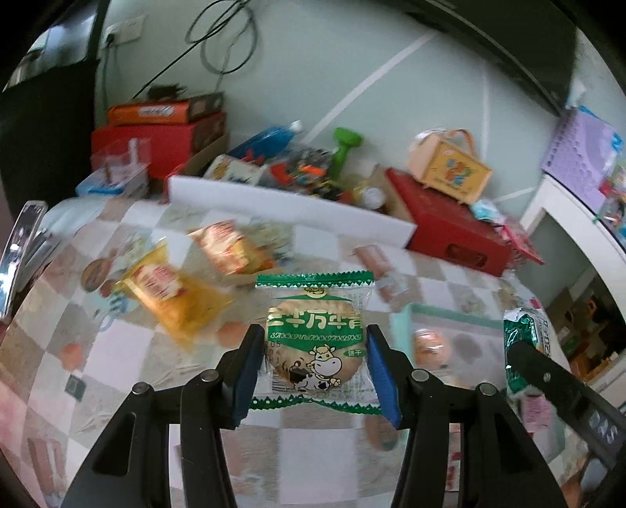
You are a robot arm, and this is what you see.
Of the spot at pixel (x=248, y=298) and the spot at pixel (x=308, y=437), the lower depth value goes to the spot at pixel (x=308, y=437).
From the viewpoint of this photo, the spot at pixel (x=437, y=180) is 20.7 inches away.
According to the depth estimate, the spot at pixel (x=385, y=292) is 11.6 inches from the camera.
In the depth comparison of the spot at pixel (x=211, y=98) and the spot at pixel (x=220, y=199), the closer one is the spot at pixel (x=220, y=199).
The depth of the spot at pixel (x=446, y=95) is 17.4 inches.
